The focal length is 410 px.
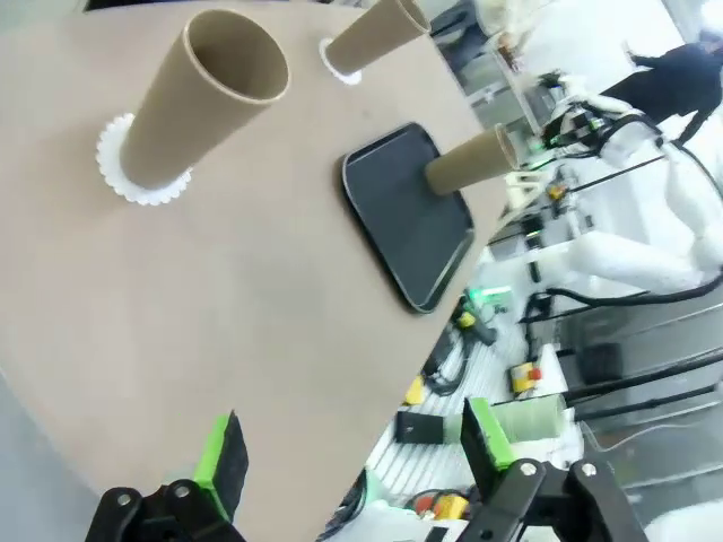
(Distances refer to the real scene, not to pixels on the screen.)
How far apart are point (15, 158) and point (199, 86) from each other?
0.184 metres

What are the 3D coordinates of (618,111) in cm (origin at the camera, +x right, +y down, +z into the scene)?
(144.6, -91.7, 183.4)

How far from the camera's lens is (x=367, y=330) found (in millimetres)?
504

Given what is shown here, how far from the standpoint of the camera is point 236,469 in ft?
0.380

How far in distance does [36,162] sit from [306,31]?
1.585 ft

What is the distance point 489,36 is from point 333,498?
8.391 ft

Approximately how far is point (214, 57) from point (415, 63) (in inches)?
28.29

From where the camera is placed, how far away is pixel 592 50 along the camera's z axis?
2446mm

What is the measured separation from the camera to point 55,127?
269 mm

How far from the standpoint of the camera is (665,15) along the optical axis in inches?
79.80

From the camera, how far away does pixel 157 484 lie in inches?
10.47

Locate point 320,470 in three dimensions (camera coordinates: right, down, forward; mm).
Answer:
(-40, 201, 390)

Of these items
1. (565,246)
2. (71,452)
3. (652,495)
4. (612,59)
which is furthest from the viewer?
(612,59)

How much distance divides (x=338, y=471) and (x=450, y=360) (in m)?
0.548

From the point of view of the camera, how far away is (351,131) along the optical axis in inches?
23.37

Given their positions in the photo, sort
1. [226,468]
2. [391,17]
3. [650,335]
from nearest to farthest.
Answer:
[226,468] → [391,17] → [650,335]

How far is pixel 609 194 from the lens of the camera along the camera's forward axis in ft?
7.292

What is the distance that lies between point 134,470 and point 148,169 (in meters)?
0.240

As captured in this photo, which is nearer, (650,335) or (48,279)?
(48,279)

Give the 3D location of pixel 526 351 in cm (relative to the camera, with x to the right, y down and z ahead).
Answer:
(57.2, 26.0, 130.3)

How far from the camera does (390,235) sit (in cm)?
58.8

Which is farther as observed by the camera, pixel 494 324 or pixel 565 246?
pixel 494 324
